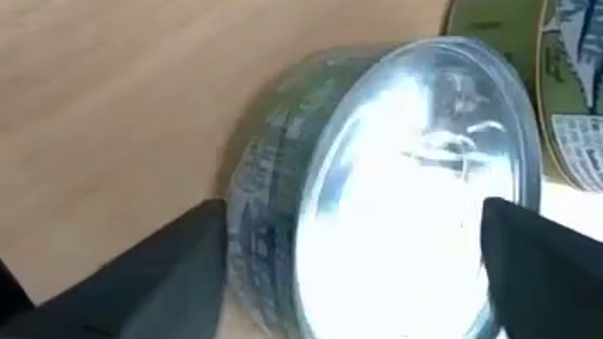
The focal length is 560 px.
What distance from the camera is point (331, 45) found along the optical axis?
0.144m

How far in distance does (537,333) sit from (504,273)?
1.2 cm

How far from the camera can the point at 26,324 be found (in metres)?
0.062

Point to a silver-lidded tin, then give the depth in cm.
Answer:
[393,220], 12.1 cm

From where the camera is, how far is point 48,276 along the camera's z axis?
11.1 cm

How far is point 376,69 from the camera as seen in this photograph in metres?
0.111

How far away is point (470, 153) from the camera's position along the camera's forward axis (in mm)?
132

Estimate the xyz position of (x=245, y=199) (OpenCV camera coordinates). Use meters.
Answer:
(-0.012, 0.006, 0.120)

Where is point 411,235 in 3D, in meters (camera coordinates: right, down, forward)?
(0.025, 0.014, 0.125)

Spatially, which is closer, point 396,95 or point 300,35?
point 396,95

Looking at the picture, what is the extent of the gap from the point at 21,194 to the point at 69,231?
0.012 m

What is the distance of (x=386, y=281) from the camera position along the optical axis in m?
0.123

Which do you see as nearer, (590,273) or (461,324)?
(590,273)

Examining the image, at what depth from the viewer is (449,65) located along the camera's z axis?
122 millimetres

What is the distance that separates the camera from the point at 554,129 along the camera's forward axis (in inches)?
5.78

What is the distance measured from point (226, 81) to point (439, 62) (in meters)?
0.048

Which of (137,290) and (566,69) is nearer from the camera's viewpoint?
(137,290)

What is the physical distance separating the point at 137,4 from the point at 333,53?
0.046 m
